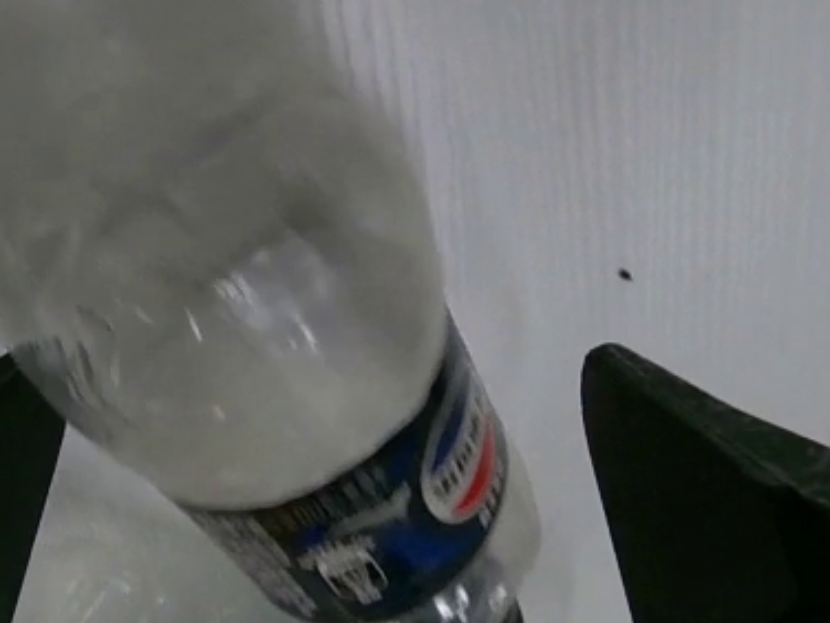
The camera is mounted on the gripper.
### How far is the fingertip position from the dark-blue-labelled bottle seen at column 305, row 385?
2.9 cm.

